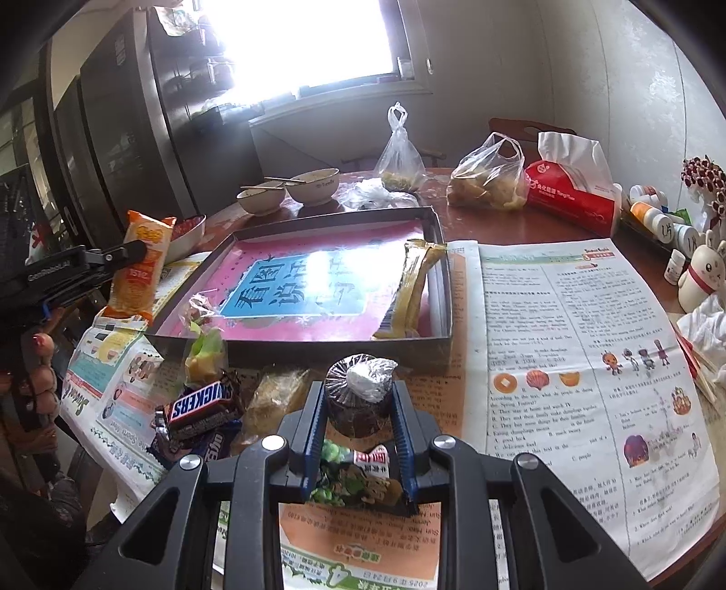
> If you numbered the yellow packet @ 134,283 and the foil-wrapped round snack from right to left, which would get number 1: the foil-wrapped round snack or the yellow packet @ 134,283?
the foil-wrapped round snack
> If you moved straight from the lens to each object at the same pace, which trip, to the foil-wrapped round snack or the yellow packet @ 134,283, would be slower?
the yellow packet
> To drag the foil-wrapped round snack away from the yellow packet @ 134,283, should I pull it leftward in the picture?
no
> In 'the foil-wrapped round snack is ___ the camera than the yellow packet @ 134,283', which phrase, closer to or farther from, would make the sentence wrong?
farther from
